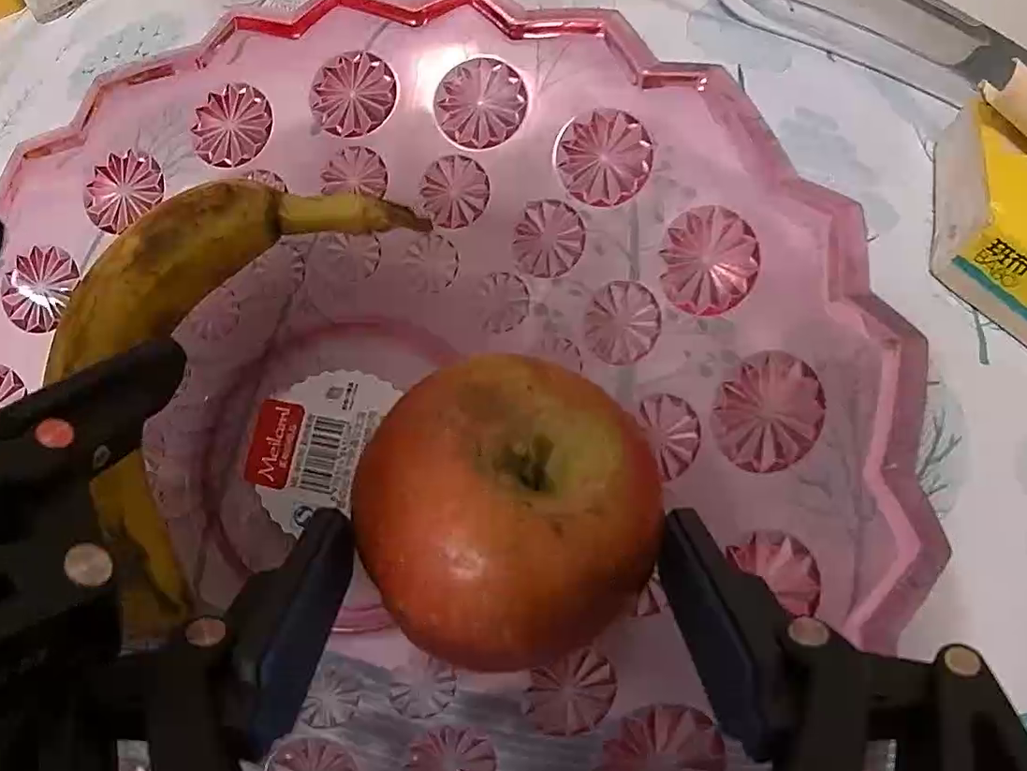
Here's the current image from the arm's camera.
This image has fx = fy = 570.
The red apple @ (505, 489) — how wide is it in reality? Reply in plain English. Roughly 54 millimeters.
